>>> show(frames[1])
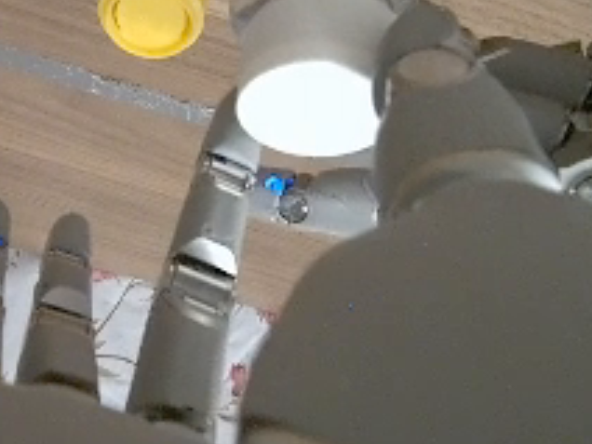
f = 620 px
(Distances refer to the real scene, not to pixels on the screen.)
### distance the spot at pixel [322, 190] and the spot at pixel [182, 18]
8.9 cm

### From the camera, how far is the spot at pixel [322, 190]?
23.1 cm

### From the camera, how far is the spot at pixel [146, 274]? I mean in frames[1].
56.9 cm

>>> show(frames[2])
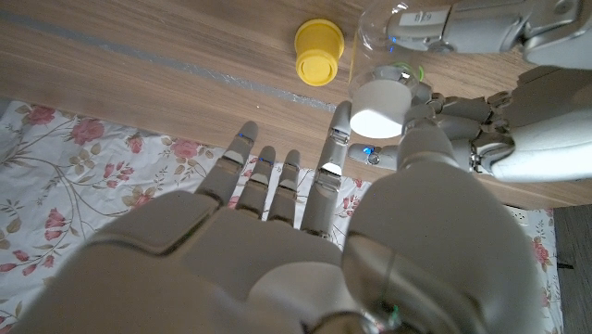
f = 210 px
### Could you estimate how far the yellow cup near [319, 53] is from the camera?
20.1 cm

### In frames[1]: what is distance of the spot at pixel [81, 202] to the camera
45.1 cm

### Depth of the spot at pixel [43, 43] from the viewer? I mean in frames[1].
30.7 cm

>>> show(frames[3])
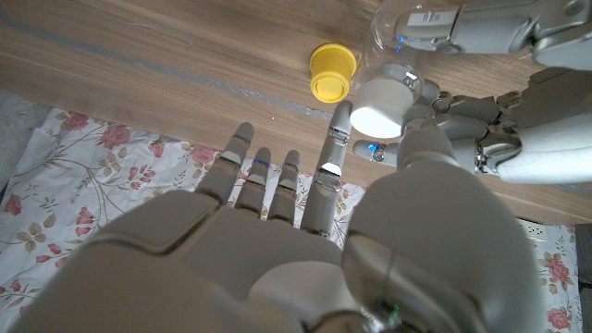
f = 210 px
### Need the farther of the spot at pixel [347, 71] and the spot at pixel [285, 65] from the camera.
the spot at pixel [285, 65]

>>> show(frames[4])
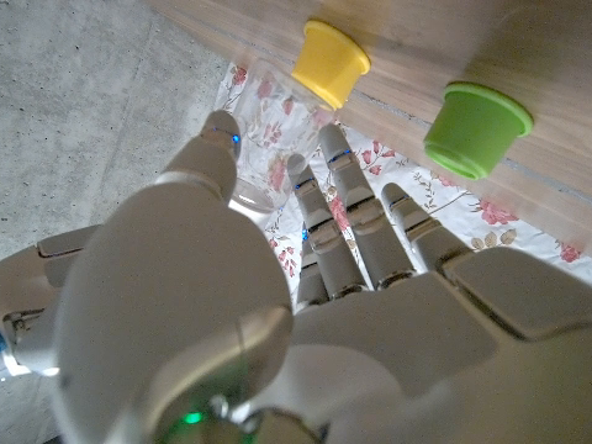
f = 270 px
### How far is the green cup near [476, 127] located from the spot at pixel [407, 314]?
12.3 cm

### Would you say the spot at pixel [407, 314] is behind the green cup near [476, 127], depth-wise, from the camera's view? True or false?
false

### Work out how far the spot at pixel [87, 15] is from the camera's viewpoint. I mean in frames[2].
22.9 cm

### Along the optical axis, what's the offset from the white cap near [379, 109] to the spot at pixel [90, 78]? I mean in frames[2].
20.2 cm

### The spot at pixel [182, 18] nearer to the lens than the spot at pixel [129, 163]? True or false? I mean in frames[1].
true

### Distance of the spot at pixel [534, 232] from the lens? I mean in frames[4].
40.6 cm

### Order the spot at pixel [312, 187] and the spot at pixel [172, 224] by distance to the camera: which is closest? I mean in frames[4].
the spot at pixel [172, 224]

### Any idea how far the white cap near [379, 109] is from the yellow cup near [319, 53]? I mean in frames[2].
10.7 cm

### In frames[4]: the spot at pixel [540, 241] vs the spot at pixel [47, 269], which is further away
the spot at pixel [540, 241]

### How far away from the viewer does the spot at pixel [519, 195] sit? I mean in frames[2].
56.9 cm

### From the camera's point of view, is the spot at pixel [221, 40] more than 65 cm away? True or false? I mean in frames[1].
false

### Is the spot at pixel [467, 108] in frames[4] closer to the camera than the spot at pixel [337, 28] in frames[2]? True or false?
true

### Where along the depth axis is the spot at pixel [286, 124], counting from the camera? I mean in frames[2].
38.0 cm

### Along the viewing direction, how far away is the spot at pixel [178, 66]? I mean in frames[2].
28.3 cm

